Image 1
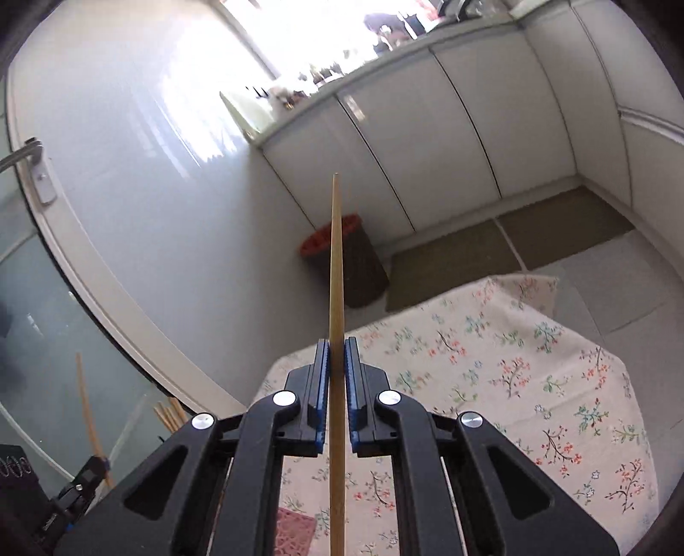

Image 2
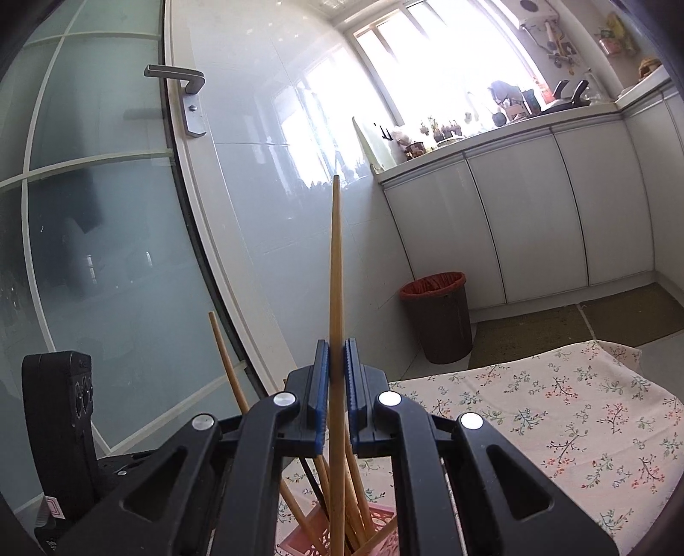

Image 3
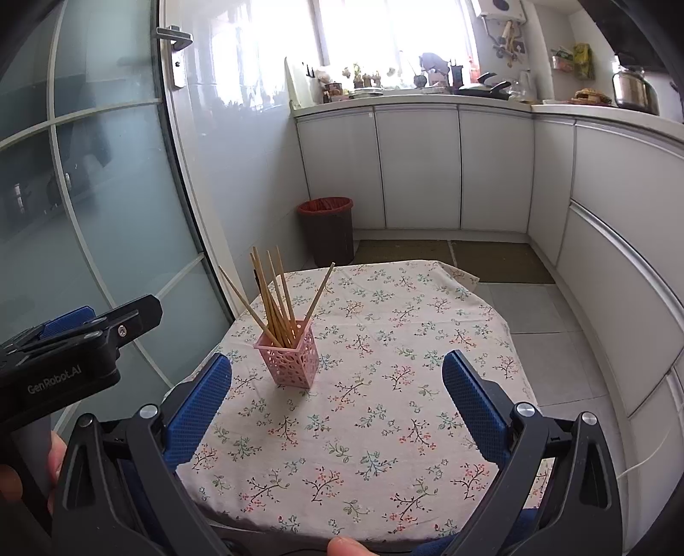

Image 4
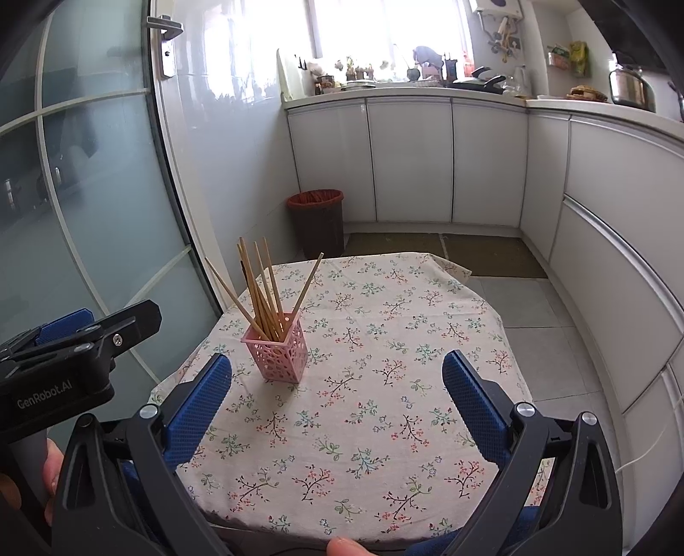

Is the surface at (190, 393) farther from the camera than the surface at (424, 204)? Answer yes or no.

No

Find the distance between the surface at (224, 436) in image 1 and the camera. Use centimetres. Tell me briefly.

Looks like 6.6cm.

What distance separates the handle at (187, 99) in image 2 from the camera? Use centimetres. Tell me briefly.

Maybe 34.0cm.

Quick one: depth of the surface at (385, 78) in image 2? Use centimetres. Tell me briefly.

147.4cm from the camera.

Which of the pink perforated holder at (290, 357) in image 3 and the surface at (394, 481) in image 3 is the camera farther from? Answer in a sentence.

The pink perforated holder at (290, 357) in image 3 is farther.

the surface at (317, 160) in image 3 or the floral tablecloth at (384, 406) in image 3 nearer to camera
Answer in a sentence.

The floral tablecloth at (384, 406) in image 3 sits closer.

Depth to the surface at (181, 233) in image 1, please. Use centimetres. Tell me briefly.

61.6cm or so.

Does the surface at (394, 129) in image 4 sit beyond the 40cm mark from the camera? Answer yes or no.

Yes

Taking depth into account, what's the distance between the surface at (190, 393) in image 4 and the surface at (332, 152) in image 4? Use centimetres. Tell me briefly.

Roughly 132.1cm in a straight line.

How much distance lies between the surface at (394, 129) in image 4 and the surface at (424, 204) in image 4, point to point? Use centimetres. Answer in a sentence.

That's roughly 41.2cm.

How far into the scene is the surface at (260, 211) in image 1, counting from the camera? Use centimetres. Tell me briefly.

Looks like 91.8cm.

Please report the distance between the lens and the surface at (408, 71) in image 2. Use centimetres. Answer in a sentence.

The camera is 136.6cm from the surface at (408, 71) in image 2.

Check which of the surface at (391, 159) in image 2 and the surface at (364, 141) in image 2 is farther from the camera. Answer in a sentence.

The surface at (391, 159) in image 2, it's more distant.

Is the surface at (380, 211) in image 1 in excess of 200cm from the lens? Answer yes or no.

No

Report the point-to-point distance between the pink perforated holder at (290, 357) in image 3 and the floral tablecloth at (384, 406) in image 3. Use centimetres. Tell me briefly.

Just about 17.0cm.

